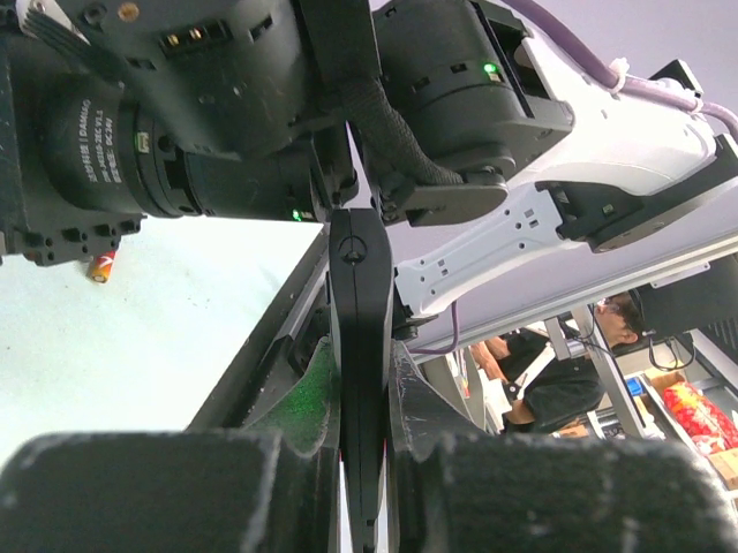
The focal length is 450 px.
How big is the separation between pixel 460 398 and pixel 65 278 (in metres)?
0.80

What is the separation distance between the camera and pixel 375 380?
0.10 meters

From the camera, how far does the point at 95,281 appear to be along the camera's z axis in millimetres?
308

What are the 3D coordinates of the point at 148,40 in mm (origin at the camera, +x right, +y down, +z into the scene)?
(-47, -50, 92)

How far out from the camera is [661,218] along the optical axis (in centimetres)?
32.3

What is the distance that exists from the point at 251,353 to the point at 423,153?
1.141 ft

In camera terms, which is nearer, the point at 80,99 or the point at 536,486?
the point at 536,486

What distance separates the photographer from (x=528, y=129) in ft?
0.55

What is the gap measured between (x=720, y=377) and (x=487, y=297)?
4.45m

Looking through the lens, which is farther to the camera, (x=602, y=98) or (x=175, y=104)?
(x=602, y=98)

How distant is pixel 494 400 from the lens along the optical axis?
1.45m

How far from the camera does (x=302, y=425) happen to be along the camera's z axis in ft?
0.26

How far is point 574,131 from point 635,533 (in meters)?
0.21

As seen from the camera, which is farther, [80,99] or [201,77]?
[80,99]

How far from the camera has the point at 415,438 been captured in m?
0.07

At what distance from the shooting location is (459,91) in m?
0.16

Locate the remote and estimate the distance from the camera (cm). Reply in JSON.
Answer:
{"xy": [359, 271], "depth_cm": 9.6}

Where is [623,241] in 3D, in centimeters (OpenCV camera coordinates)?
(20.2, -3.1, 36.1)
